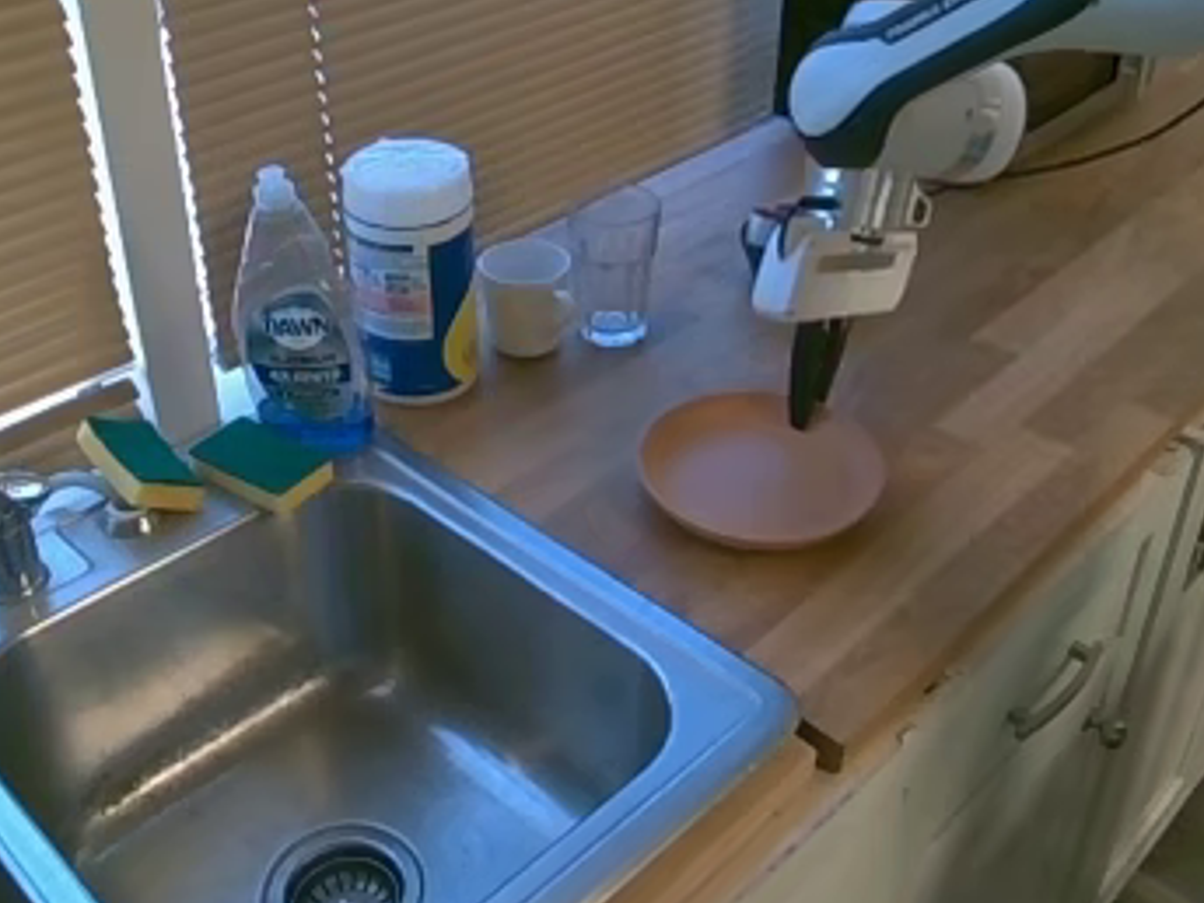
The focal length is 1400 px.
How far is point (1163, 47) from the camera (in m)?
0.84
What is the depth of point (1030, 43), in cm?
86.2
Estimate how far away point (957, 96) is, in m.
0.98
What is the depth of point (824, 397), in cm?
116.5
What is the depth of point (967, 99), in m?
0.98
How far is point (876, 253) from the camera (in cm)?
115.5
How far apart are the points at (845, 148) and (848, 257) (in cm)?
17.3
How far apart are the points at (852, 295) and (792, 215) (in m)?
0.11
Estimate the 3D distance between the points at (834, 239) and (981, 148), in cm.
13.7
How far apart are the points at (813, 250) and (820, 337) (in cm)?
9.4
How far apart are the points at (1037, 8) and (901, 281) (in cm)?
38.9
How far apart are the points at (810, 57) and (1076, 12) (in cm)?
19.9
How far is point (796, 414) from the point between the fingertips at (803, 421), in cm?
1.5
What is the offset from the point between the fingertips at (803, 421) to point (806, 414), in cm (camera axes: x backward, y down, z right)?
1.8, -0.7, -0.1
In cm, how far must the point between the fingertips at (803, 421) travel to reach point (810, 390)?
3.8
